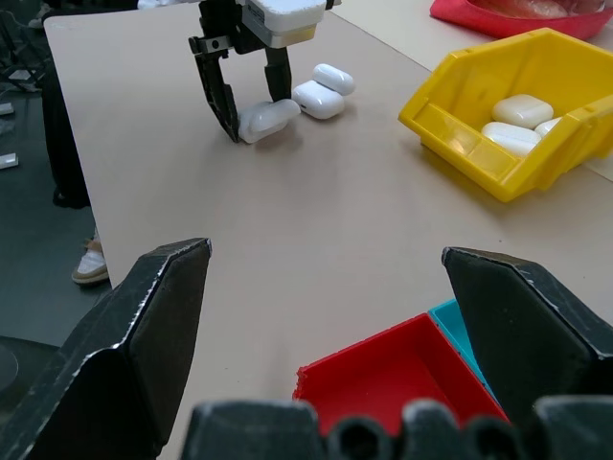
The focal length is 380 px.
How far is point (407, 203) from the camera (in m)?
0.293
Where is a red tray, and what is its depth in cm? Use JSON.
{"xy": [407, 363], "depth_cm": 19.4}
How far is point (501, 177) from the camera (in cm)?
26.3
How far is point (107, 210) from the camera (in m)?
0.281
